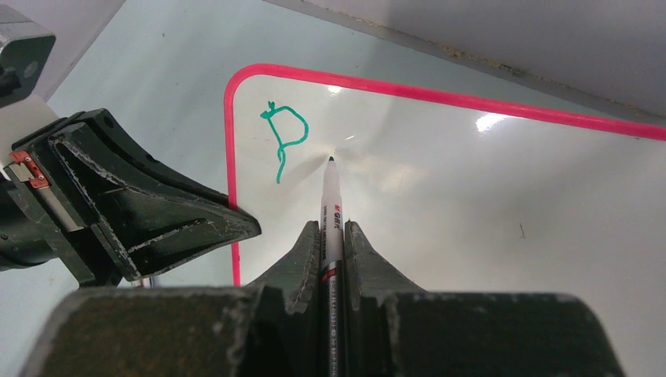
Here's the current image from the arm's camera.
more distant: pixel (x=577, y=181) or pixel (x=165, y=70):
pixel (x=165, y=70)
lens-to-pixel (x=122, y=224) distance:
20.3 centimetres
range pixel (x=165, y=70) to pixel (x=577, y=181):
51.2 centimetres
camera-to-pixel (x=452, y=148) distance:
18.5 centimetres
lens-to-pixel (x=479, y=129) distance:
17.7 centimetres
camera-to-pixel (x=649, y=283) distance:
18.9 centimetres
distance between pixel (x=479, y=129) and pixel (x=282, y=52):
37.6 centimetres
pixel (x=282, y=52) distance to camera:
47.9 centimetres
